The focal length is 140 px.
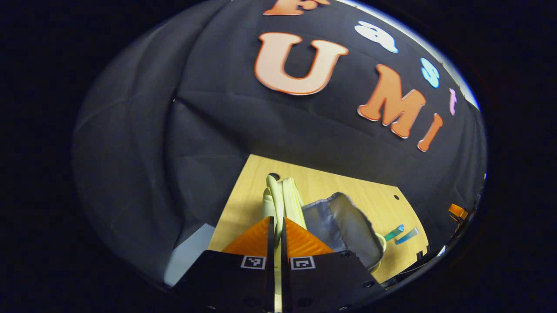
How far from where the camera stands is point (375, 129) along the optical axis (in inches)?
20.29

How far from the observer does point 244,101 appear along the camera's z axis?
0.485 metres

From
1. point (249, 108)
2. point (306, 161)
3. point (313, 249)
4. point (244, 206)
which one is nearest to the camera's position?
point (313, 249)

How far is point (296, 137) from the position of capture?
583mm

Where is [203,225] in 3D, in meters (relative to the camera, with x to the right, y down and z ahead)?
(-0.601, 0.603, 0.883)

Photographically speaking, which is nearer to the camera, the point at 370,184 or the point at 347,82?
the point at 347,82

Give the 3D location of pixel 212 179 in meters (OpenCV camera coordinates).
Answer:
(-0.344, 0.120, 0.670)

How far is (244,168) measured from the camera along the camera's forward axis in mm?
547

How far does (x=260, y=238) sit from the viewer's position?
0.093 metres

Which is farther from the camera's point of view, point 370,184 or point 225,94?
point 370,184

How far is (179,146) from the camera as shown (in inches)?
21.94

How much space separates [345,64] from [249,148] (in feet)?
1.959

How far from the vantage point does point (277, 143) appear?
23.99 inches

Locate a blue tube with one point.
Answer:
[407,236]

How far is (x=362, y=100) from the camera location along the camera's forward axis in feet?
1.455

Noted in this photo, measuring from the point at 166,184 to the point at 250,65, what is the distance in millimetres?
759

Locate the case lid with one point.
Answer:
(291, 201)

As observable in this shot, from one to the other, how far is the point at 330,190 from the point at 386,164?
1.381 ft

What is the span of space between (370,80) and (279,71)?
37.4 centimetres
